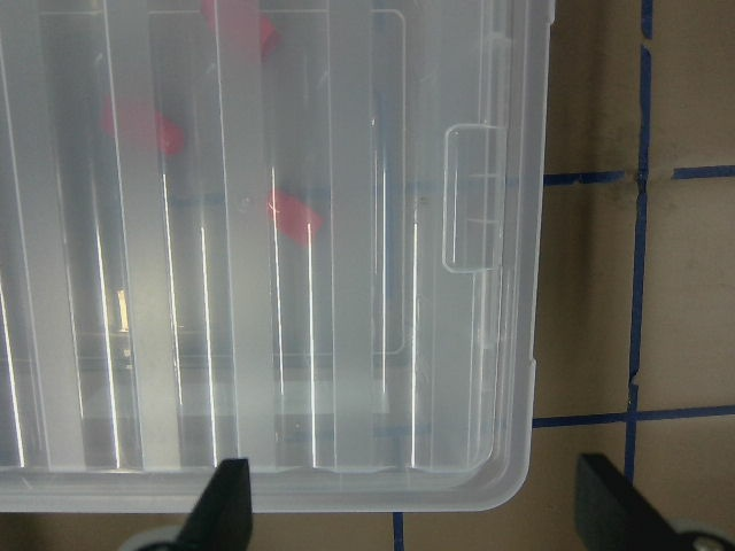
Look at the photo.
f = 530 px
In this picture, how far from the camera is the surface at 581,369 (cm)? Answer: About 52.3 cm
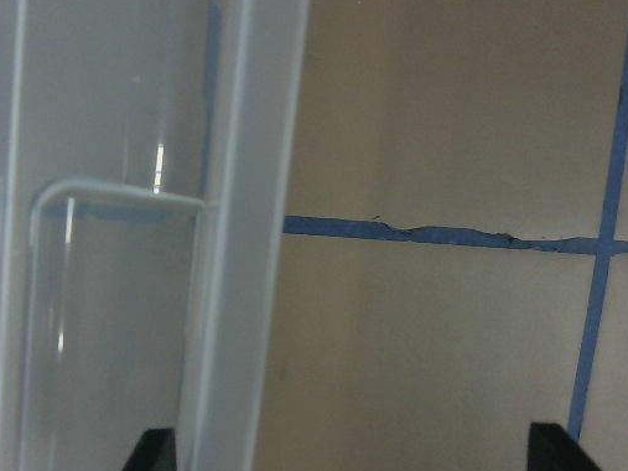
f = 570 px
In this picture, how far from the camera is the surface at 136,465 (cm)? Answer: About 12.5 cm
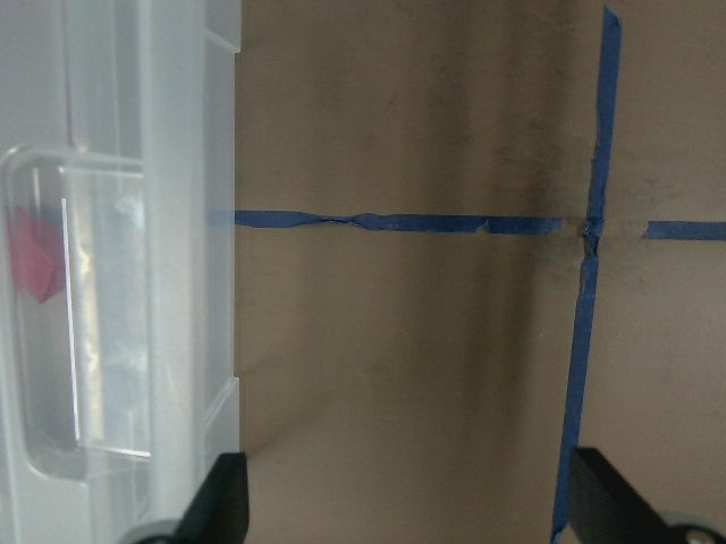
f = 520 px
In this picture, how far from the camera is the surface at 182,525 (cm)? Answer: About 11.1 cm
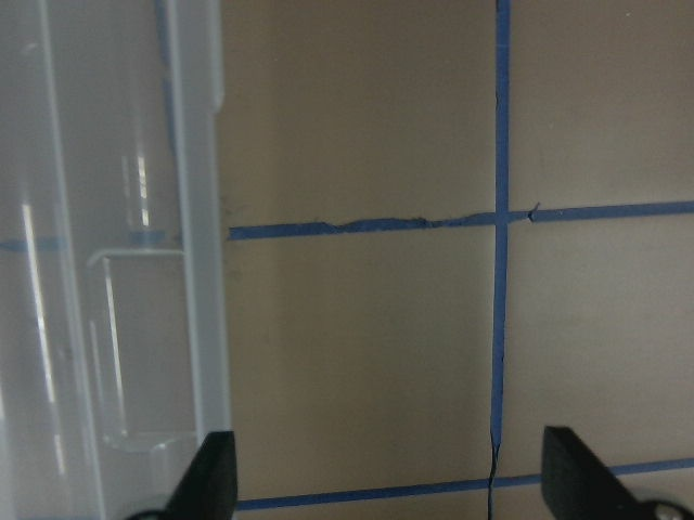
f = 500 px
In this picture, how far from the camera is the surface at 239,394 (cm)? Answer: About 40.9 cm
